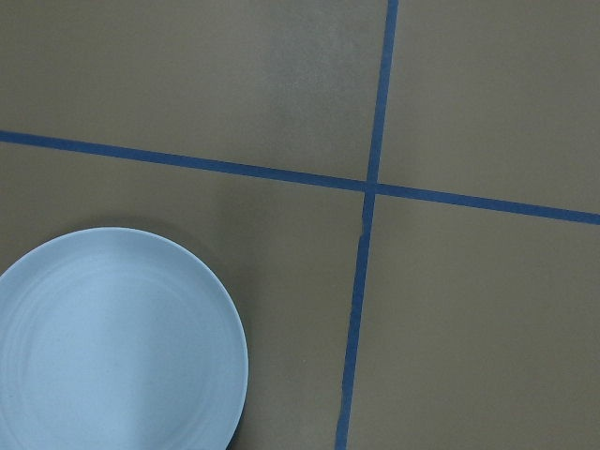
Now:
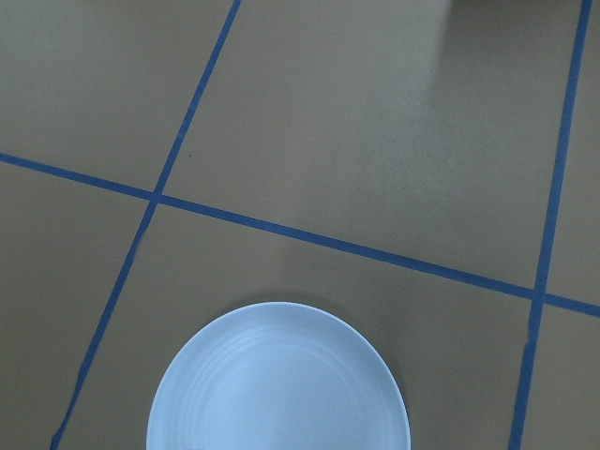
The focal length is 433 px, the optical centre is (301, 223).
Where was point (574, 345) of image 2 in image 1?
[405, 231]
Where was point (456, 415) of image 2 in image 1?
[297, 315]
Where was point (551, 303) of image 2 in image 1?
[382, 192]
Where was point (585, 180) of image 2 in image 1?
[412, 64]
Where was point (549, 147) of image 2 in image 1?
[377, 31]
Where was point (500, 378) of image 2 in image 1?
[337, 272]
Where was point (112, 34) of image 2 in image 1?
out of view
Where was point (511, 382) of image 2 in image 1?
[348, 274]
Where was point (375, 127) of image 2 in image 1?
[192, 20]
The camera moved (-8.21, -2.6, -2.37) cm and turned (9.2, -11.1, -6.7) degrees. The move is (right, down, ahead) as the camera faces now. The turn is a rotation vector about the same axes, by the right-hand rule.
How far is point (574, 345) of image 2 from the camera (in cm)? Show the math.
Match in image 1: (405, 231)
Lens distortion: small
Corrected for the turn = (405, 231) rotated by (-9.2, 11.1, 6.7) degrees = (496, 323)
Disparity in x = 496 - 574 = -78 px
Pixels from centre = 496 - 301 = 195 px
Depth = (focal length * move right - pixels from centre * move ahead) / disparity = (433 * (-8.21) - 195 * (-2.37)) / (-78) = (-3554.93 - (-462.15)) / (-78) = -3092.78 / (-78) = 39.7 cm
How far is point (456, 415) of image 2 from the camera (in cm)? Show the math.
Match in image 1: (297, 315)
Lens distortion: small
Corrected for the turn = (297, 315) rotated by (-9.2, 11.1, 6.7) degrees = (368, 397)
Disparity in x = 368 - 456 = -88 px
Pixels from centre = 368 - 301 = 67 px
Depth = (focal length * move right - pixels from centre * move ahead) / disparity = (433 * (-8.21) - 67 * (-2.37)) / (-88) = (-3554.93 - (-158.79)) / (-88) = -3396.14 / (-88) = 38.6 cm
